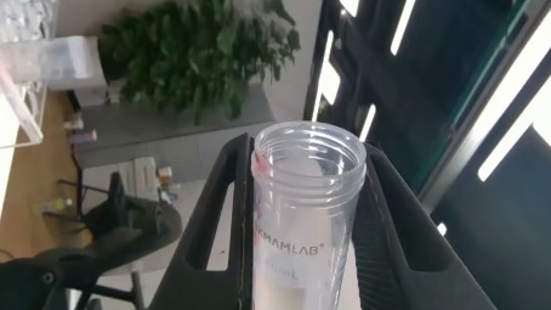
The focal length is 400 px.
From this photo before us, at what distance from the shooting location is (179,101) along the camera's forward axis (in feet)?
9.99

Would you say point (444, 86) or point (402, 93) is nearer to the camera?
point (444, 86)

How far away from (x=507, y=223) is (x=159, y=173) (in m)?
3.08

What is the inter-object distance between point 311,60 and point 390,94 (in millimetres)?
1079

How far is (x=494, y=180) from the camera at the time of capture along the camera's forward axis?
3.48 metres

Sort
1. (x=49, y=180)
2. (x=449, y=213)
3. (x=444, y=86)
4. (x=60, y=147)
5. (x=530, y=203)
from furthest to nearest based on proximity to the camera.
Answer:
(x=449, y=213) > (x=444, y=86) > (x=530, y=203) > (x=60, y=147) > (x=49, y=180)

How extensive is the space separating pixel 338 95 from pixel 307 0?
6.388 ft

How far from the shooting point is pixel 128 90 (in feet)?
9.63

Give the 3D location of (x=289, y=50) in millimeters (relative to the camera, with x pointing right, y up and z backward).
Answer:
(116, 870, -3331)

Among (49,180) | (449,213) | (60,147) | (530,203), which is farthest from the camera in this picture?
(449,213)

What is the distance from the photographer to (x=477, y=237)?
150.78 inches

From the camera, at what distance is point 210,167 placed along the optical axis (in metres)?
3.73

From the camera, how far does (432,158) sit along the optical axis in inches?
140.42

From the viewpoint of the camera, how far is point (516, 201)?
10.892ft

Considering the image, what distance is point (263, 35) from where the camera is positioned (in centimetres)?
328.0

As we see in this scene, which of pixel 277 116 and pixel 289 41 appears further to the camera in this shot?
pixel 277 116

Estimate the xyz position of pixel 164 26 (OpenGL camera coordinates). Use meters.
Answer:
(-0.773, 0.893, -2.757)

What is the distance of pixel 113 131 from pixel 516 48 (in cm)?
301.2

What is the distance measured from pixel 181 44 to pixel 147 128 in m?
0.84

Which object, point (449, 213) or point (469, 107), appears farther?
point (449, 213)

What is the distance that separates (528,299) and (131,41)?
3.90m

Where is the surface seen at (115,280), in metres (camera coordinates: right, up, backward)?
(-0.762, -0.597, -1.844)

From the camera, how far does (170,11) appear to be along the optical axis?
289.2cm
